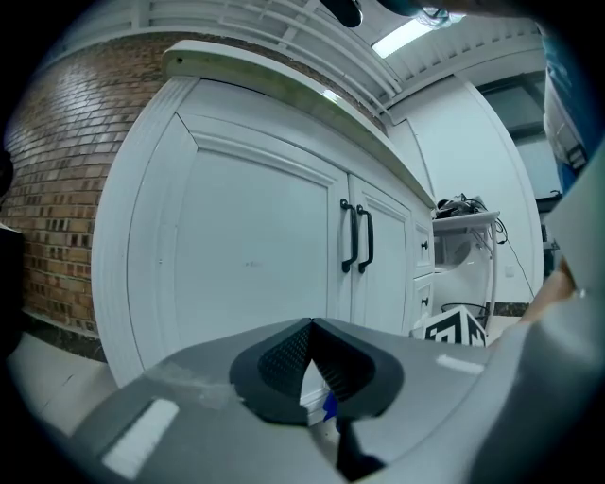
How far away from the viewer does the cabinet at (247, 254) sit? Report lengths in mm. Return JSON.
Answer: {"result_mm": 148}
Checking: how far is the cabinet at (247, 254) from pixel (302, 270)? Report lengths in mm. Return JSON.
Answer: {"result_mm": 73}
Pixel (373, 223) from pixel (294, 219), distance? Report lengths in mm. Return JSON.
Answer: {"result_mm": 181}
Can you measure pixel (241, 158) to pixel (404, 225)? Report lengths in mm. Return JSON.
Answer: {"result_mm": 421}
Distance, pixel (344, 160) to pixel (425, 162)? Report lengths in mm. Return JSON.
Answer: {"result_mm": 1729}
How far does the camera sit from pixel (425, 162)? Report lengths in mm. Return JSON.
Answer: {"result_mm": 1154}
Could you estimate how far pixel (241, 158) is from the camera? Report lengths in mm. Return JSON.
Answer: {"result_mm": 147}
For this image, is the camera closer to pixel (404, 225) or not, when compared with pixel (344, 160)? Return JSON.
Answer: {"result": false}
